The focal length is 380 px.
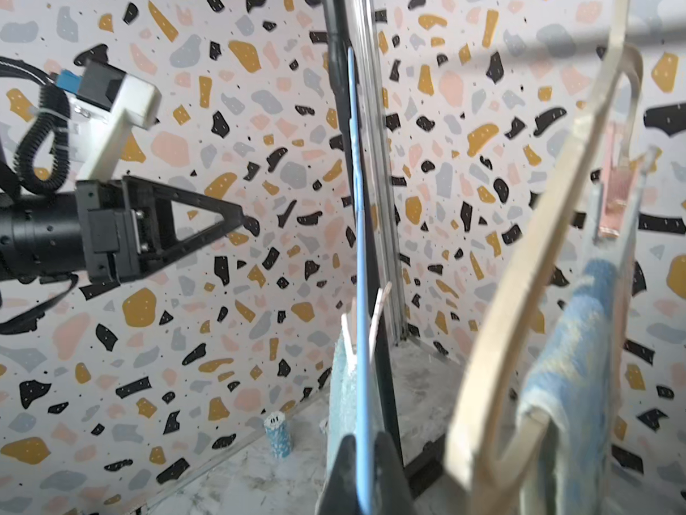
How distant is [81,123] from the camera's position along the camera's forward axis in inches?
11.67

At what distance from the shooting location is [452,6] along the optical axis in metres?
0.61

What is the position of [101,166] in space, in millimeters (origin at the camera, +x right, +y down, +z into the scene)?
(-181, -65, 295)

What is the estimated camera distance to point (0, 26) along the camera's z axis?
1.738ft

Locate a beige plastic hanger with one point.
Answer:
(530, 262)

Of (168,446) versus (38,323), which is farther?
(168,446)

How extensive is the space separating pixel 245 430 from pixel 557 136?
31.84 inches

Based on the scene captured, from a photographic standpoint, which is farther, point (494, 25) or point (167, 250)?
point (494, 25)

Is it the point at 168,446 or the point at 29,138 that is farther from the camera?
the point at 168,446

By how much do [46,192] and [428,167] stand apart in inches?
25.21

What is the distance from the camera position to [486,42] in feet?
1.91

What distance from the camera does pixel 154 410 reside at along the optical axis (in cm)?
75.3

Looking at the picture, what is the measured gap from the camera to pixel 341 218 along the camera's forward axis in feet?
2.88

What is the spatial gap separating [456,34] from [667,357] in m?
0.56

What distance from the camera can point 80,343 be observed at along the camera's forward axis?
0.66 m

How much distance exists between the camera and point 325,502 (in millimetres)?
74

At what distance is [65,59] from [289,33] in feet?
1.19

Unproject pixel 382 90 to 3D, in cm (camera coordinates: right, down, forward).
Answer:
(8.7, -34.0, 80.7)
